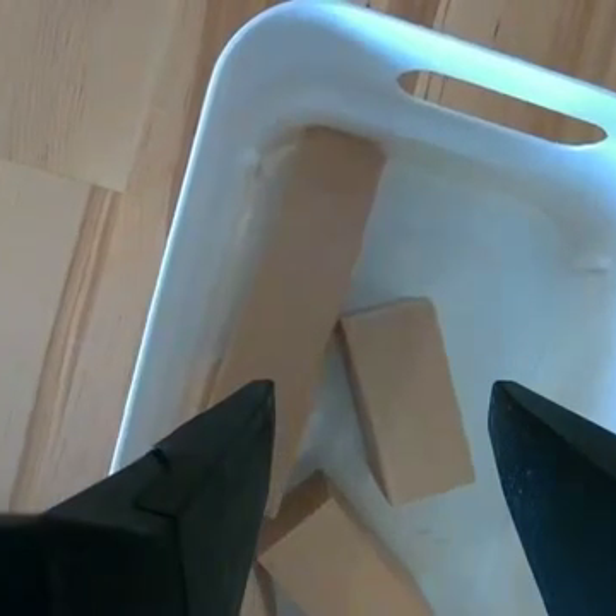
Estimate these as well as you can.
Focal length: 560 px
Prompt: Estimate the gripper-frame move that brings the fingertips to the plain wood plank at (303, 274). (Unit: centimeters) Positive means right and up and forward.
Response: (-2.2, 0.7, 7.2)

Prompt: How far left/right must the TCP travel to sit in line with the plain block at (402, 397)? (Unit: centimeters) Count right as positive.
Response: 1.0

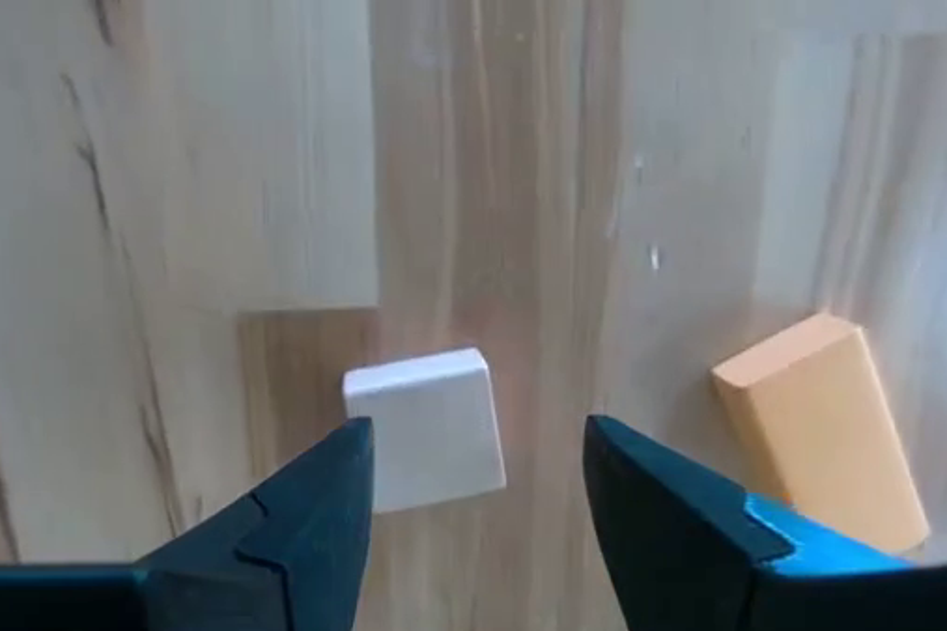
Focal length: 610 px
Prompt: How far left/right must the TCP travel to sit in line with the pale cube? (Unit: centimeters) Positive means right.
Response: -1.2

